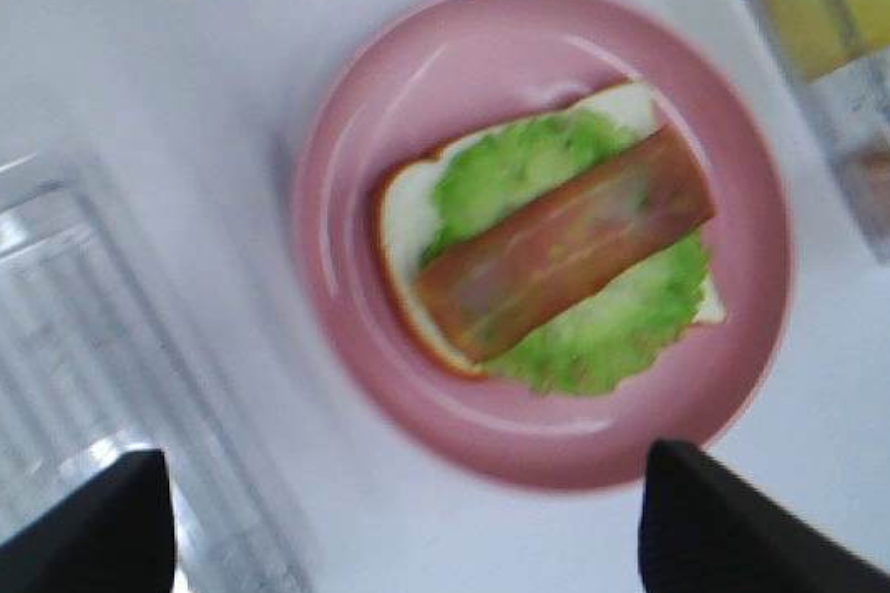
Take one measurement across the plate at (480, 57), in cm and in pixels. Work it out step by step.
True span ≈ 19.7 cm
Edge pixels: (329, 339), (757, 130)
Apparent span = sqrt((757 - 329)^2 + (339 - 130)^2) = 476 px
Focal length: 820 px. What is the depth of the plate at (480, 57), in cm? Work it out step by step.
Depth = focal length * true span / apparent span = 820 * 19.7 / 476 = 33.9 cm
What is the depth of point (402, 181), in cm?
32.1
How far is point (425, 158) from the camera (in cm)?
32.6
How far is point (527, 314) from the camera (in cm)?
31.1
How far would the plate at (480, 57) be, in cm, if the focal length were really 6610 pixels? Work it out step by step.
Depth = focal length * true span / apparent span = 6610 * 19.7 / 476 = 273.6 cm
